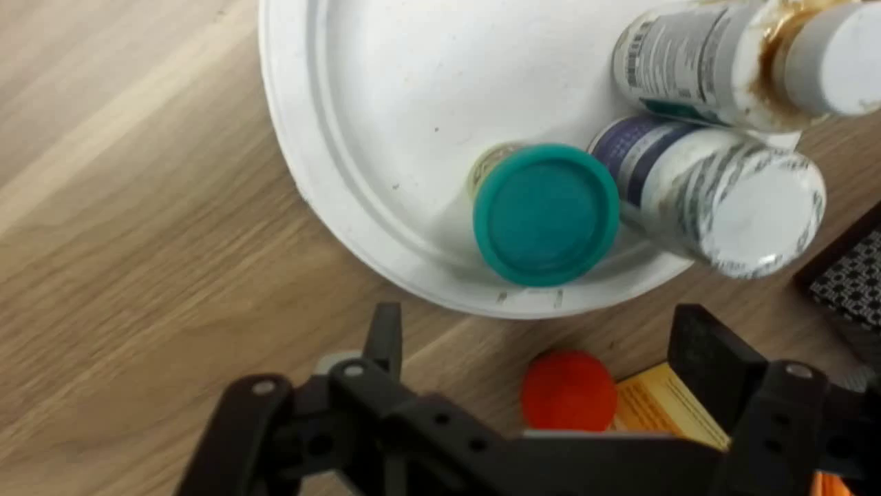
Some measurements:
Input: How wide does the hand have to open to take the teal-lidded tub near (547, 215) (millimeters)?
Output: 51 millimeters
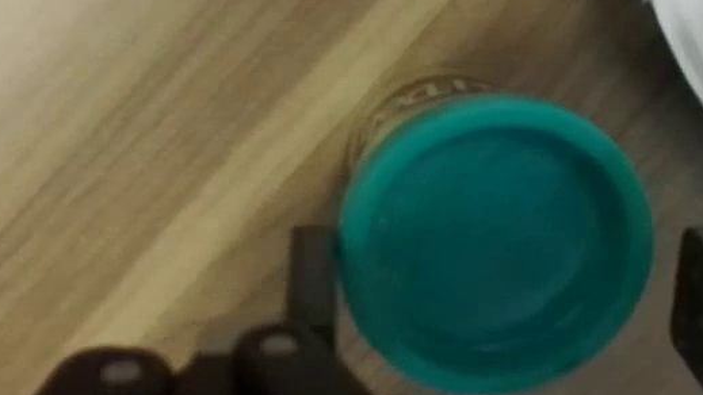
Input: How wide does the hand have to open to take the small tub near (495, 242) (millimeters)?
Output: 51 millimeters
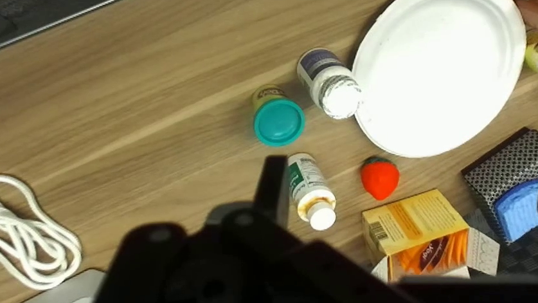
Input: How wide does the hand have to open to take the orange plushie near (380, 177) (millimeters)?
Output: 48 millimeters
